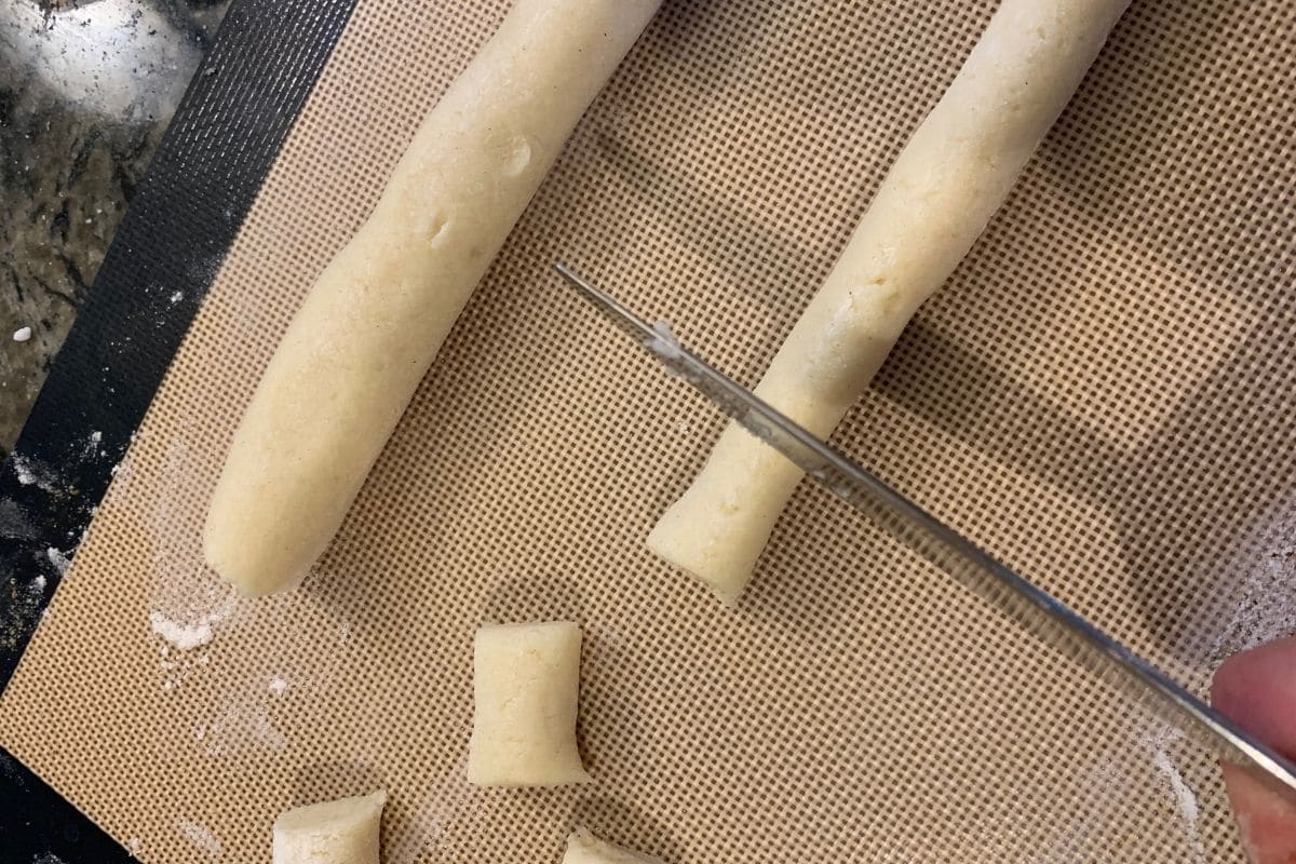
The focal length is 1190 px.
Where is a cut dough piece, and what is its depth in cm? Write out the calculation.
Location: (525, 705)
Edge pixels: (521, 785), (530, 624)
Size in pixels = sqrt((530 - 521)^2 + (785 - 624)^2) = 161 px
Real size: about 2.8 cm
Distance from the camera = focal length * real size / size in pixels = 1190 * 2.8 / 161 = 20.7 cm
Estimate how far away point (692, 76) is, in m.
0.214
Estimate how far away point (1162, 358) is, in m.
0.200
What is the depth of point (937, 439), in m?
0.207
